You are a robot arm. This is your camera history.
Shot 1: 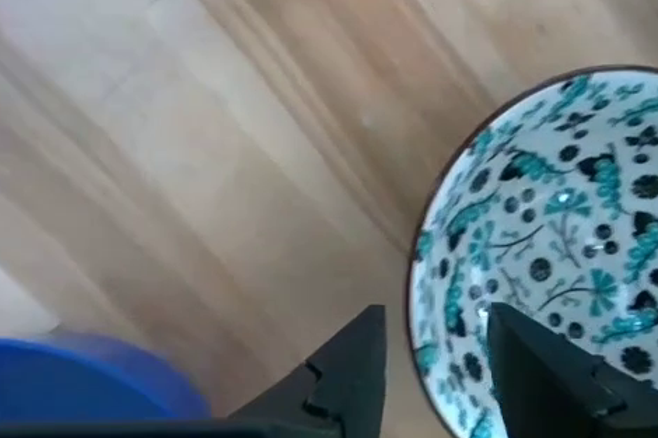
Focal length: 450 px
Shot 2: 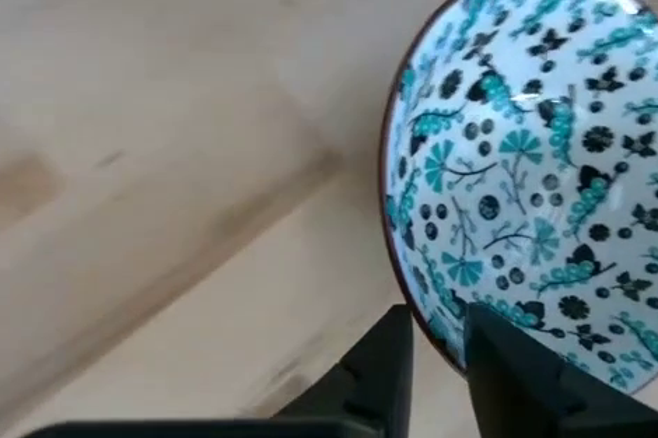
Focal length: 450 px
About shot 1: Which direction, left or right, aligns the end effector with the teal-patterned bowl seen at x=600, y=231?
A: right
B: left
A
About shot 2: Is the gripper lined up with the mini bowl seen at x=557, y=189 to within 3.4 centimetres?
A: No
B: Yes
A
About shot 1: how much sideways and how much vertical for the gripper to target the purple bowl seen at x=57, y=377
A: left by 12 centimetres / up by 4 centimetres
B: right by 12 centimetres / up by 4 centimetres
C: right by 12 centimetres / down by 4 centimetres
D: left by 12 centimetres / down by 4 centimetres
D
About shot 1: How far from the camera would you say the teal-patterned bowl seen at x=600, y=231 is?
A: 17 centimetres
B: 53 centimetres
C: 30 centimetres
A
